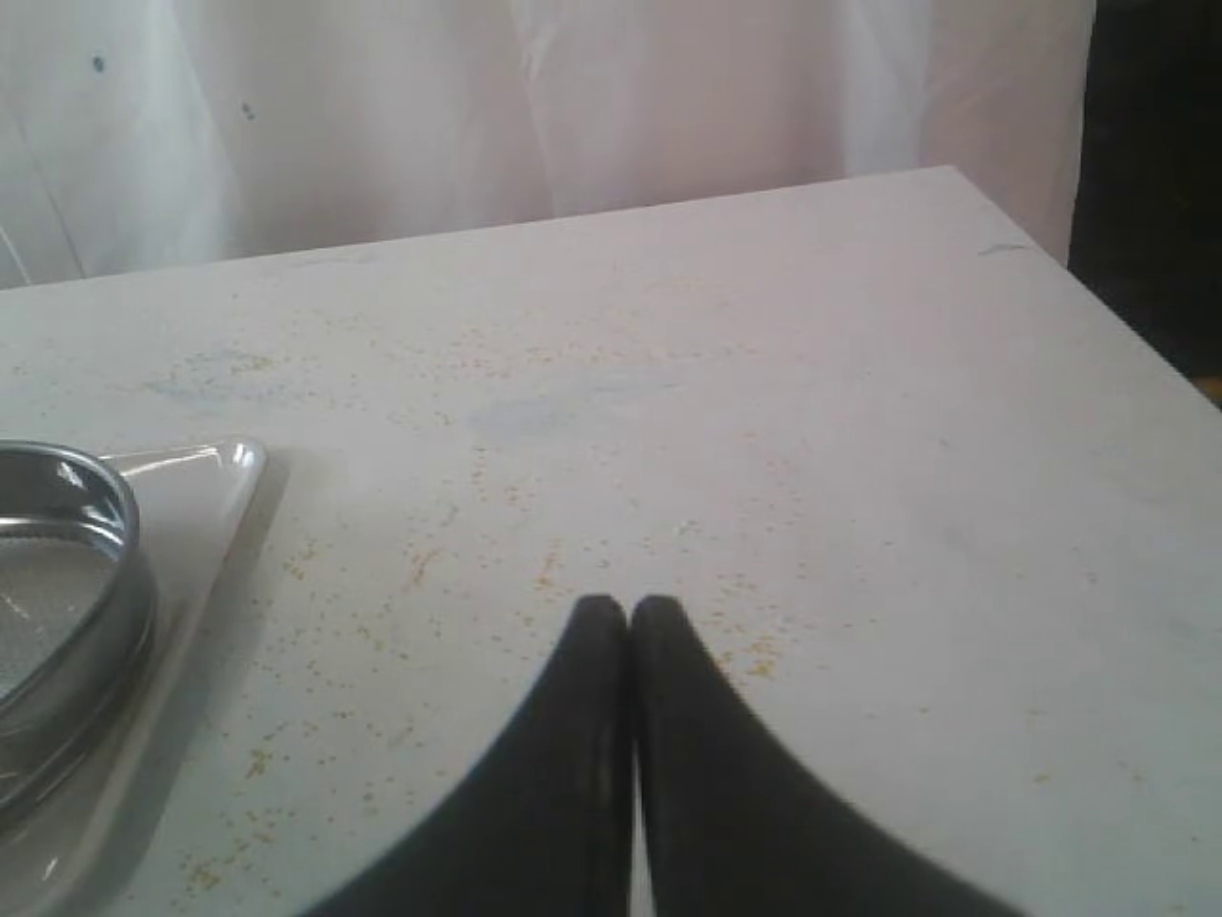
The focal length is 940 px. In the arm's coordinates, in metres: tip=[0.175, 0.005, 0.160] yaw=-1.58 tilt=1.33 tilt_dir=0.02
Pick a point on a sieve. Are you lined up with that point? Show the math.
Sieve: at (67, 575)
Going straight down, the gripper lands: below the image
Error right in the image ≈ -0.245 m
Error up in the image ≈ 0.215 m
Image right, in the arm's axes = (cos(yaw), sin(yaw)) = (cos(-1.58), sin(-1.58)) = (-0.009, -1.000)
Image up, in the arm's axes = (-sin(yaw), cos(yaw)) = (1.000, -0.009)
Move = error right × image right + error up × image up = -0.245 × (-0.009, -1.000) + 0.215 × (1.000, -0.009) = (0.217, 0.243) m
Target = tip + move = (0.175, 0.005) + (0.217, 0.243) = (0.392, 0.248) m
Distance to move = √(0.217² + 0.243²) = 0.326 m
Lined up (within 0.02 m)? 0.326 ≥ 0.02, so no
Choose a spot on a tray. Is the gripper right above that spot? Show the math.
Tray: at (216, 480)
Going straight down, the gripper lands: below the image
Error right in the image ≈ -0.206 m
Error up in the image ≈ 0.282 m
Image right, in the arm's axes = (cos(yaw), sin(yaw)) = (cos(-1.58), sin(-1.58)) = (-0.009, -1.000)
Image up, in the arm's axes = (-sin(yaw), cos(yaw)) = (1.000, -0.009)
Move = error right × image right + error up × image up = -0.206 × (-0.009, -1.000) + 0.282 × (1.000, -0.009) = (0.284, 0.203) m
Target = tip + move = (0.175, 0.005) + (0.284, 0.203) = (0.459, 0.208) m
Distance to move = √(0.284² + 0.203²) = 0.349 m
Lined up (within 0.02 m)? 0.349 ≥ 0.02, so no
